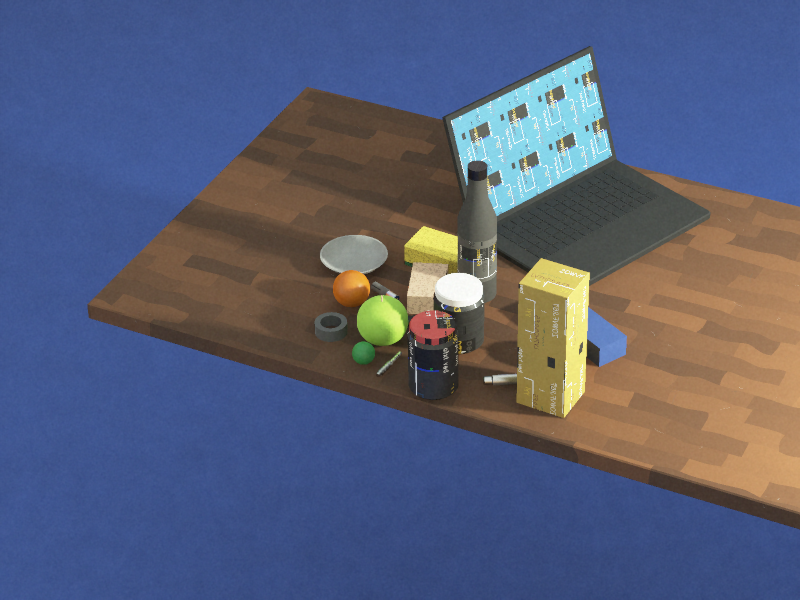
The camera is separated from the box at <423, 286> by 11 ft.
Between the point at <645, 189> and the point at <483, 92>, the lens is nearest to the point at <645, 189>.
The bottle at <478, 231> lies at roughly 11 ft from the camera.
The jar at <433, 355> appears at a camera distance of 11 ft.
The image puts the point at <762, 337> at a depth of 11 ft.
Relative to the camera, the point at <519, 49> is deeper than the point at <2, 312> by 3 ft.
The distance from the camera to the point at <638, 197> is 12 ft.
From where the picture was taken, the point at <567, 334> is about 10 ft away.
